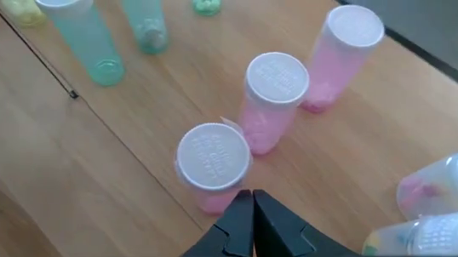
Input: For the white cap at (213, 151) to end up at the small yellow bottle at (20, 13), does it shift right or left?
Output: left
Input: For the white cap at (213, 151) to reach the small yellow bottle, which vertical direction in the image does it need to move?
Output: up
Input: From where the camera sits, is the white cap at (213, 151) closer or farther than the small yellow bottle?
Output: closer
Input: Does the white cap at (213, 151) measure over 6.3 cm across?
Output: no
